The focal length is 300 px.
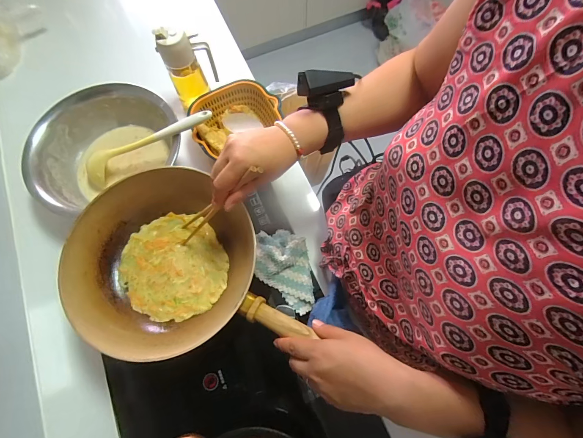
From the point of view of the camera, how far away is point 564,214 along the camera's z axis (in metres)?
0.19

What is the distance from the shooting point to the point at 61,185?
1.969 ft

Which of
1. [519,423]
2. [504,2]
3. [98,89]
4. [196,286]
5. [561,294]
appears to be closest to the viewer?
[561,294]

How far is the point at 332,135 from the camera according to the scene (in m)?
0.40

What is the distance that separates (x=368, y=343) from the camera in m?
0.34

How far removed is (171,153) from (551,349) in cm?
63.0

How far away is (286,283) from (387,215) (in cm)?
26.8

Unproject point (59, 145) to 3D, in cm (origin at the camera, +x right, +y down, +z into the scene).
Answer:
(-47.4, -15.0, 61.5)

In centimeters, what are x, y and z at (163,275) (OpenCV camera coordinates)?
(-21.0, 9.2, 49.4)

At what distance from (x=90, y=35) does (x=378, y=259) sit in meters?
1.25

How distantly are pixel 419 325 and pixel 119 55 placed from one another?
136.2 centimetres

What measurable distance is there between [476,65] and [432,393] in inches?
11.75

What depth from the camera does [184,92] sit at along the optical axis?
0.69m

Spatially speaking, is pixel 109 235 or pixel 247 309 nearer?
pixel 247 309

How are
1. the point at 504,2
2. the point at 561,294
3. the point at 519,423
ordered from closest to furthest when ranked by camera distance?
the point at 561,294 < the point at 504,2 < the point at 519,423

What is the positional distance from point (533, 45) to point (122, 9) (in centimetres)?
132.8

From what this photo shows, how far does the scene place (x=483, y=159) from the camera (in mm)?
237

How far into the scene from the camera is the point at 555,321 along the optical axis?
0.20m

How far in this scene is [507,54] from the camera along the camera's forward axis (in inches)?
8.50

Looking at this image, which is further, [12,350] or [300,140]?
[12,350]

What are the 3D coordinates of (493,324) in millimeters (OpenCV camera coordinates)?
(164, 85, 245)

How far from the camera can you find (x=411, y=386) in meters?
0.30

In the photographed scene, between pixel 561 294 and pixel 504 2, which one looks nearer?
pixel 561 294
